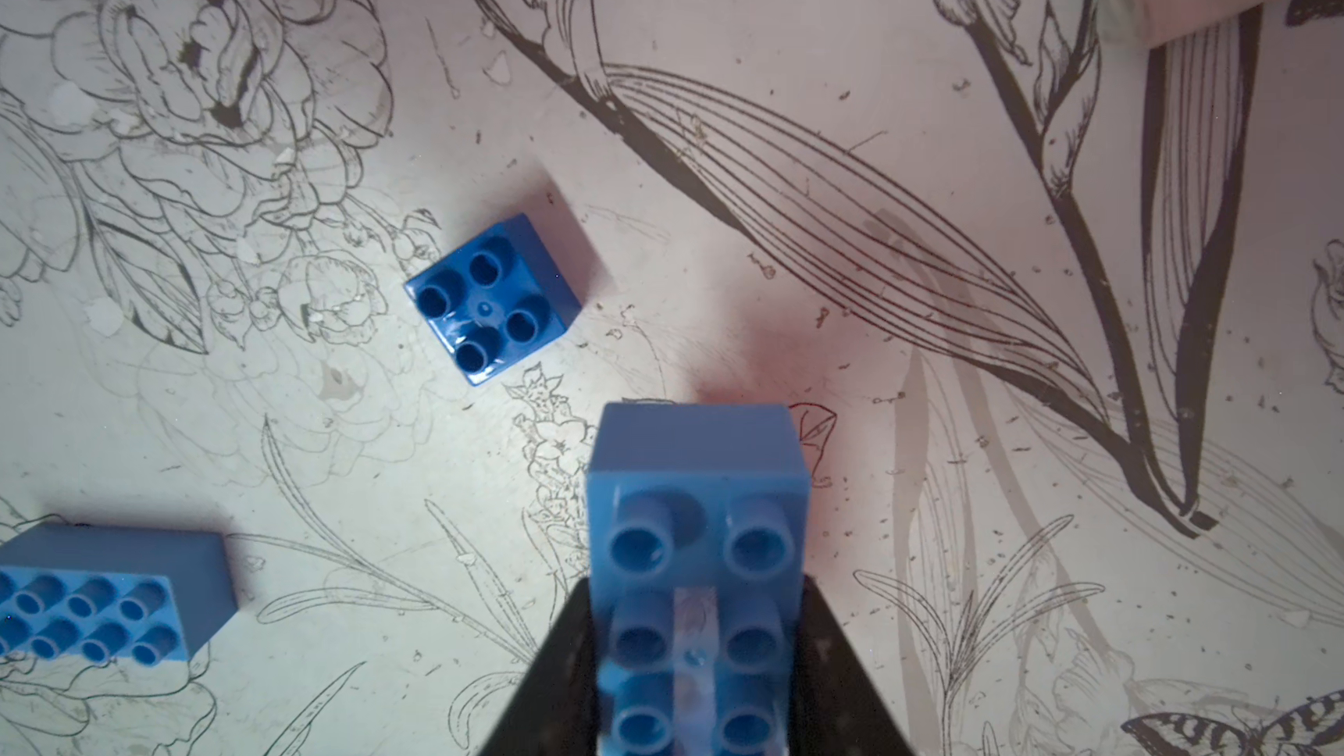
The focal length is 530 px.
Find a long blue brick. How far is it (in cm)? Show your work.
Position in the image: (697, 579)
Edge pixels: (590, 594), (801, 594)
Size in pixels = 801 - 590 = 211 px
Actual size ≈ 3.1 cm
Depth = focal length * actual size / size in pixels = 530 * 3.1 / 211 = 7.8 cm
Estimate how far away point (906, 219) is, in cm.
14.8
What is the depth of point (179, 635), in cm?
16.9
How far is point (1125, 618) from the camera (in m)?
0.183
